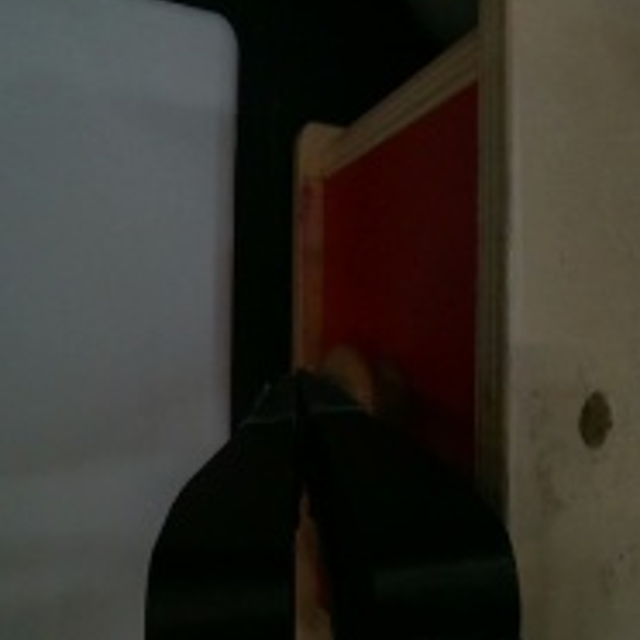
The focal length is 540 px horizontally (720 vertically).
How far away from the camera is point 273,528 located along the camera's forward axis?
7.7 cm

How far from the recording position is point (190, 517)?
7.8cm

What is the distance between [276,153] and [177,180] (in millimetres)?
42

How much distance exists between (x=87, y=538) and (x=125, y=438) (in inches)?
1.12

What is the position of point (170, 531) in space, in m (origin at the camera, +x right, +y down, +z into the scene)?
(-0.021, 0.023, 0.075)

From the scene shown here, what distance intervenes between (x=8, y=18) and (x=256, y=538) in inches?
6.83

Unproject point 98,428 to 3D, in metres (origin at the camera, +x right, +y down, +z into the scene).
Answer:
(-0.078, 0.029, 0.183)

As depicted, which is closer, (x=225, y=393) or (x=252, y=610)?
(x=252, y=610)

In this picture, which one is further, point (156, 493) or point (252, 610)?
point (156, 493)

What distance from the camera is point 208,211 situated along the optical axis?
0.672 ft

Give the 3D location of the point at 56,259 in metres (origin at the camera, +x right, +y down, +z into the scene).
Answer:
(-0.092, -0.016, 0.180)

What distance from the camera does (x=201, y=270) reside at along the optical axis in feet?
0.663

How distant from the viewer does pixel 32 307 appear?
0.176m

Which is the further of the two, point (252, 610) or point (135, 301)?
point (135, 301)

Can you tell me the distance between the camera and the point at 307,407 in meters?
0.119

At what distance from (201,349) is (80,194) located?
0.197 feet

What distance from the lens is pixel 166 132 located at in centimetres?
19.9

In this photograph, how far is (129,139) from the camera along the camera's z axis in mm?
193

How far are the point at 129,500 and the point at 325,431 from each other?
0.110 meters

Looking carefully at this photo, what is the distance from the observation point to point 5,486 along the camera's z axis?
0.169m
